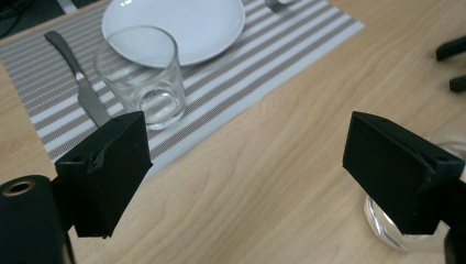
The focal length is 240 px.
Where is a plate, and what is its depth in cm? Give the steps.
Position in the image: (187, 25)
Opposite edges: (102, 33), (240, 33)
Apparent size = 240 − 102 = 138 px
Real size ≈ 18.9 cm
Distance = focal length × real size ÷ apparent size = 240 × 18.9 ÷ 138 = 32.9 cm
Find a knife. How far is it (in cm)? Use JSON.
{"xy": [89, 100], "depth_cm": 28.8}
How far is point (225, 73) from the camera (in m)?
0.314
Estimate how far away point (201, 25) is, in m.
0.352
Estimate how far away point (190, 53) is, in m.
0.322
